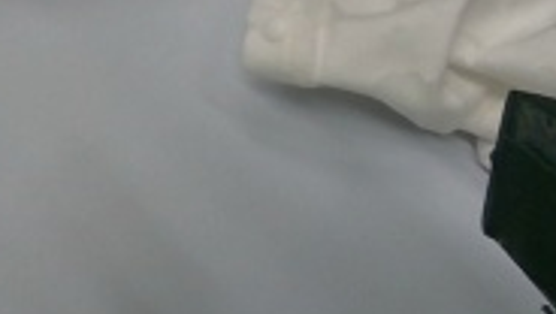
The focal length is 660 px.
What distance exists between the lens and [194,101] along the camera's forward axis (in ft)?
0.725

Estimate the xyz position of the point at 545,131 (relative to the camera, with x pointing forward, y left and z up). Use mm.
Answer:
(90, -33, 4)

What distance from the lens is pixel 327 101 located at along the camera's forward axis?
0.726ft

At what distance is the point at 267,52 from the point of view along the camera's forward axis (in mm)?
203

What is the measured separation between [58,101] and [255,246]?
0.085 metres

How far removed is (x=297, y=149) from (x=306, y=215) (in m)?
0.023

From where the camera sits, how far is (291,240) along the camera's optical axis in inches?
7.64

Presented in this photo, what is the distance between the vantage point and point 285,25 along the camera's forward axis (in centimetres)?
20.1

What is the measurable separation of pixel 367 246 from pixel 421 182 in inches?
1.05

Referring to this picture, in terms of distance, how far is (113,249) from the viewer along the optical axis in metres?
0.189

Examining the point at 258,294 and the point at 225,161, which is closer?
the point at 258,294

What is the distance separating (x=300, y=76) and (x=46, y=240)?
9.0 cm

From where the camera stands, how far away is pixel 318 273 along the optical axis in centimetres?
18.9

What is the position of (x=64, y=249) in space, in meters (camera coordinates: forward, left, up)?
(0.188, 0.062, -0.027)

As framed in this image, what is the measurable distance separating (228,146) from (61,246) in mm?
60

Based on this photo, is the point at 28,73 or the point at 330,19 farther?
the point at 28,73

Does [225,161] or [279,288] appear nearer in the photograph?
[279,288]

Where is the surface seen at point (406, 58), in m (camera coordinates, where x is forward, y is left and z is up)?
(0.194, -0.036, 0.028)

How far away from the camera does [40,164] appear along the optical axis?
20.4 cm

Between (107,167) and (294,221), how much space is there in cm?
6.1

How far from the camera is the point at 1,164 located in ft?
0.666
